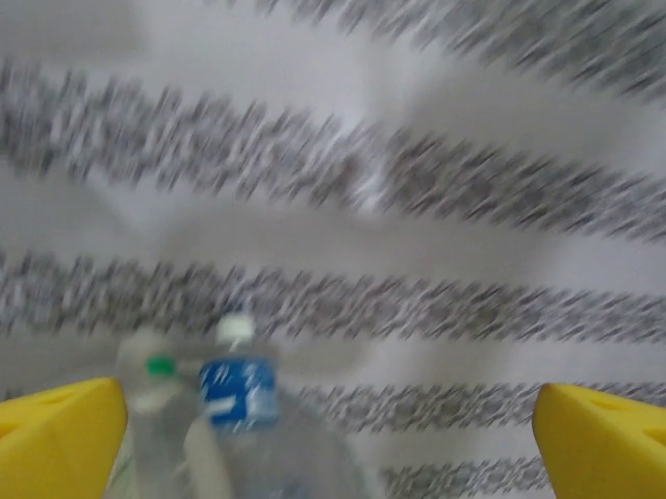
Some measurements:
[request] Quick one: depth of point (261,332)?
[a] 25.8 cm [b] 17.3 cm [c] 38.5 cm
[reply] [c]
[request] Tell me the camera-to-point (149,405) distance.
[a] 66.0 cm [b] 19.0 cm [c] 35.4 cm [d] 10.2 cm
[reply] [c]
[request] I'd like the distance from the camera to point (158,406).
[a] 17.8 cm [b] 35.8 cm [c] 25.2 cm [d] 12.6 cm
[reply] [b]
